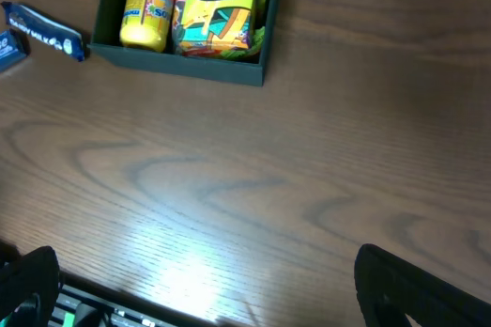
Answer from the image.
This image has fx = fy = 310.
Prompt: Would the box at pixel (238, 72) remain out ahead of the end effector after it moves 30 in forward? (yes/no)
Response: no

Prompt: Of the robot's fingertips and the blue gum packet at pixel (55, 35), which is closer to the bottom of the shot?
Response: The robot's fingertips.

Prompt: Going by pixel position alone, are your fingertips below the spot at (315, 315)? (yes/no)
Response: No.

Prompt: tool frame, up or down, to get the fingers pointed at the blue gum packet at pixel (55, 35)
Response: Up.

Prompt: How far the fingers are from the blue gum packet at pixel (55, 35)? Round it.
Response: Roughly 0.42 m.

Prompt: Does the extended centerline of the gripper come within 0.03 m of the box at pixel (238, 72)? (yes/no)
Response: no

